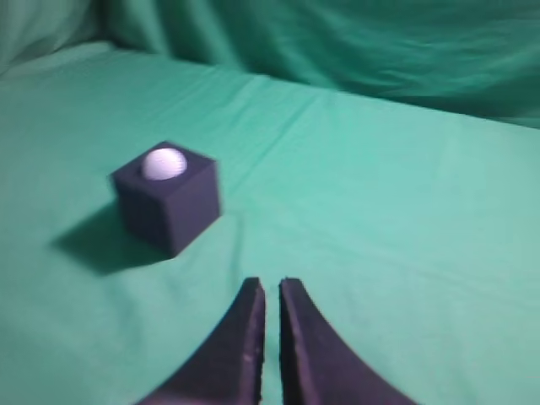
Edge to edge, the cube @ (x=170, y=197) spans 120 mm.
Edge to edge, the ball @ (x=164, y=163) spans 46 mm.
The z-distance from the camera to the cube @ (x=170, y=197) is 402 mm.
